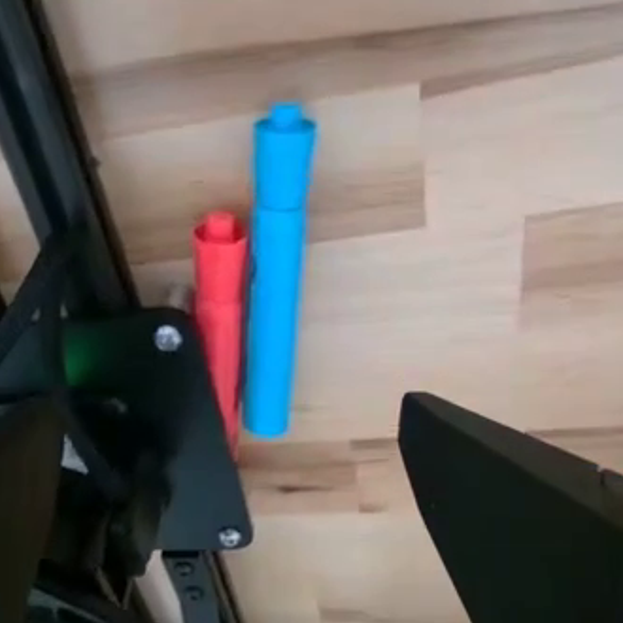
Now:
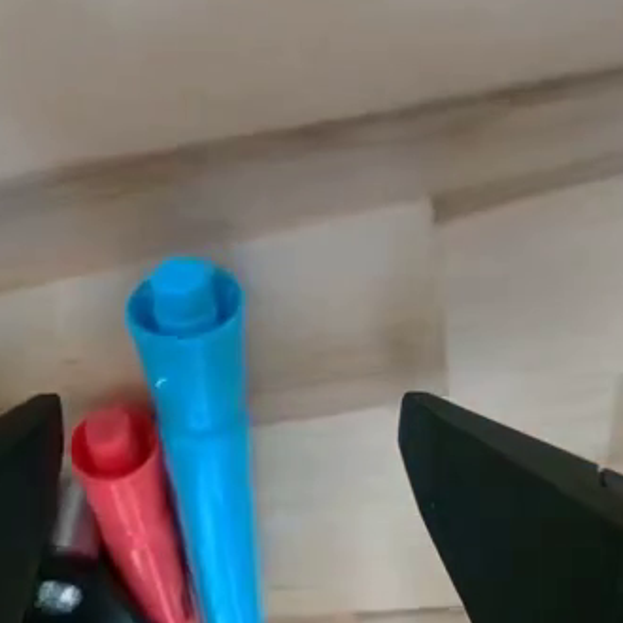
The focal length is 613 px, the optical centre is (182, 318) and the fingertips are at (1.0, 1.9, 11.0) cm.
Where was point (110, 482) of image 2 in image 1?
[218, 246]
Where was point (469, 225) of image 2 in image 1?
[442, 101]
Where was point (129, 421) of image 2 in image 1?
[232, 217]
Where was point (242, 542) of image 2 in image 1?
[288, 329]
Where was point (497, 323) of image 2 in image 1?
[454, 171]
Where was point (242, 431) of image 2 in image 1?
[303, 228]
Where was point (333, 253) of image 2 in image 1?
[365, 114]
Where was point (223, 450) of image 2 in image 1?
[293, 231]
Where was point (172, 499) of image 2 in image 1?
[249, 283]
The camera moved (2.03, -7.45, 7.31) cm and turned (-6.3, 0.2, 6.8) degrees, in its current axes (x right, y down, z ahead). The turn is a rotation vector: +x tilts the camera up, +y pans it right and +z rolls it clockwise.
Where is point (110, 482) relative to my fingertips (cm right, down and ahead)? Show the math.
Same point in image 1: (218, 246)
Lens distortion: small
With the camera's turn undone = (218, 246) rotated by (6.3, -0.2, -6.8) degrees = (204, 173)
Disparity in y = 173 - 482 = -309 px
Pixels from centre = 173 - 318 = -145 px
Depth = (focal length · move down - pixels from centre · move ahead) / disparity = (613 · (-7.45) - (-145) · 7.31) / (-309) = (-4566.85 - (-1059.95)) / (-309) = -3506.9 / (-309) = 11.3 cm
Right of the camera = (x - centre x) · depth / focal length = (110 - 182) · 11.3 / 613 = -1.3 cm
Down from the camera = (y - centre y) · depth / focal length = (482 - 318) · 11.3 / 613 = 3.0 cm
Offset = (right, down, depth) - fingertips = (-1.3, 3.0, 11.3) - (1.0, 1.9, 11.0) = (-2.3, 1.1, 0.3) cm
Would the fingertips close on that exact spot? maybe
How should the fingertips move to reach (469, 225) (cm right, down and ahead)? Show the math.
Same point in image 1: (442, 101)
Lens distortion: small
With the camera's turn undone = (442, 101) rotated by (6.3, -0.2, -6.8) degrees = (419, -9)
Disparity in y = -9 - 225 = -234 px
Pixels from centre = -9 - 318 = -327 px
Depth = (focal length · move down - pixels from centre · move ahead) / disparity = (613 · (-7.45) - (-327) · 7.31) / (-234) = (-4566.85 - (-2390.37)) / (-234) = -2176.48 / (-234) = 9.3 cm
Right of the camera = (x - centre x) · depth / focal length = (469 - 182) · 9.3 / 613 = 4.4 cm
Down from the camera = (y - centre y) · depth / focal length = (225 - 318) · 9.3 / 613 = -1.4 cm
Offset = (right, down, depth) - fingertips = (4.4, -1.4, 9.3) - (1.0, 1.9, 11.0) = (3.4, -3.3, -1.7) cm
Would the fingertips close on that exact spot? no
